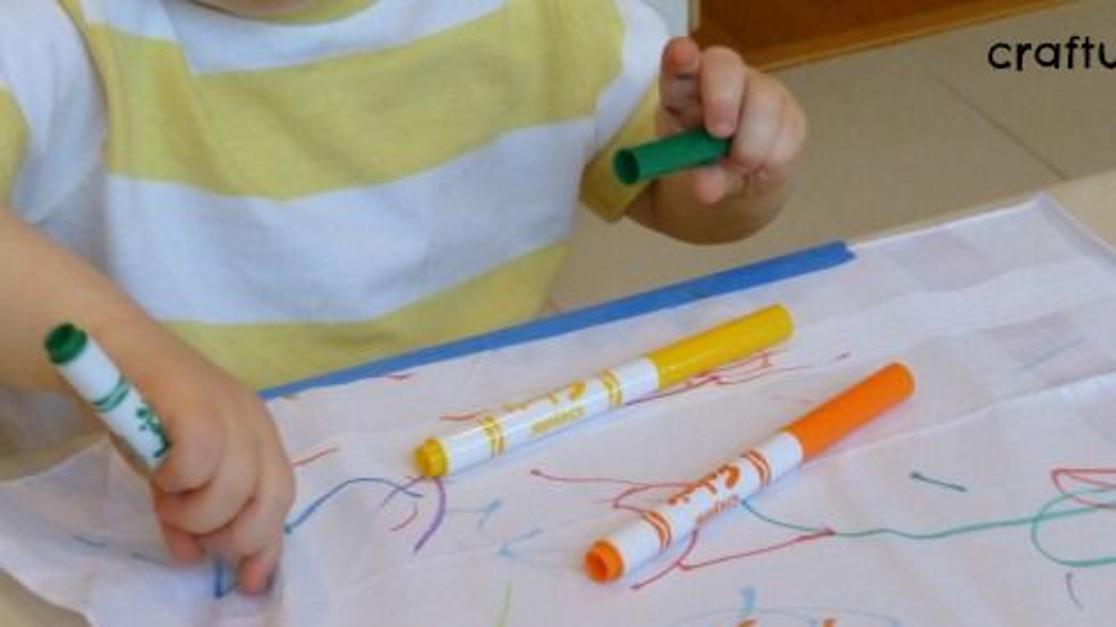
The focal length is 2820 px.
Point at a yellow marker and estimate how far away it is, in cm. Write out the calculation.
Position in the image: (602, 392)
Edge pixels: (419, 465), (790, 319)
Span in pixels = √((790 − 419)² + (465 − 319)²) = 399 px
Actual span ≈ 13.2 cm
Distance = focal length × actual span / span in pixels = 2820 × 13.2 / 399 = 93.3 cm
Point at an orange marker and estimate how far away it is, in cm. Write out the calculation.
Position in the image: (746, 474)
Edge pixels: (588, 573), (909, 374)
Span in pixels = √((909 − 588)² + (573 − 374)²) = 378 px
Actual span ≈ 12.0 cm
Distance = focal length × actual span / span in pixels = 2820 × 12.0 / 378 = 89.5 cm
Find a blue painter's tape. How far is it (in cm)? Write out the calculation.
Position in the image: (591, 316)
Edge pixels: (261, 394), (851, 252)
Span in pixels = √((851 − 261)² + (394 − 252)²) = 607 px
Actual span ≈ 21.7 cm
Distance = focal length × actual span / span in pixels = 2820 × 21.7 / 607 = 100.8 cm
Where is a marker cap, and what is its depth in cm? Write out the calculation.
Position in the image: (721, 344)
Edge pixels: (659, 369), (790, 316)
Span in pixels = √((790 − 659)² + (369 − 316)²) = 141 px
Actual span ≈ 4.8 cm
Distance = focal length × actual span / span in pixels = 2820 × 4.8 / 141 = 96.0 cm
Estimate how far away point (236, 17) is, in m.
1.045
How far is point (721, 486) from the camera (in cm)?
88.8
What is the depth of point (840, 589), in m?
0.856
